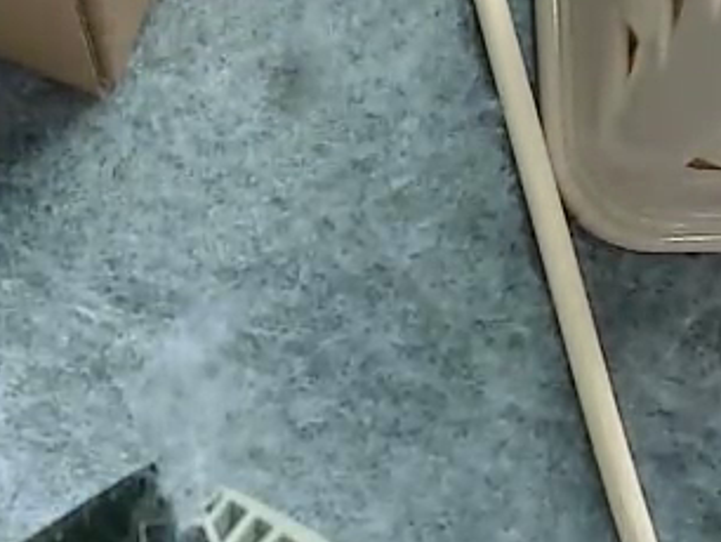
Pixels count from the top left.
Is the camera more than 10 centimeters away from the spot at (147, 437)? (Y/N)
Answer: Y
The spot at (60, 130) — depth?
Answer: The spot at (60, 130) sits about 18.5 centimeters away.
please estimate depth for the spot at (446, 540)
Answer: About 17.8 centimeters.
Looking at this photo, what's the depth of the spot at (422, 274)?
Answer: Depth: 18.8 centimeters.
